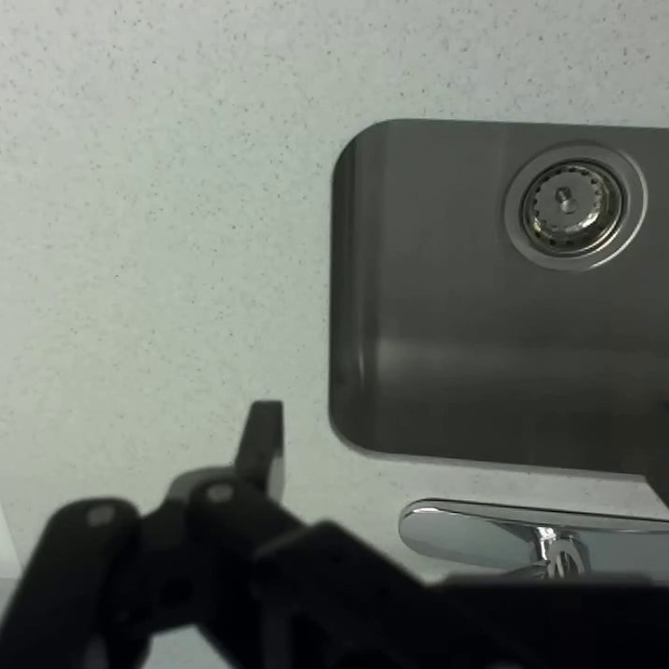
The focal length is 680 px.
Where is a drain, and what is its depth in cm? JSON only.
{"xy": [574, 207], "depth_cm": 58.9}
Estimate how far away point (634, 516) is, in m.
0.54
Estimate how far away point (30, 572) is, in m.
0.10
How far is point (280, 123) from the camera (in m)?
0.42
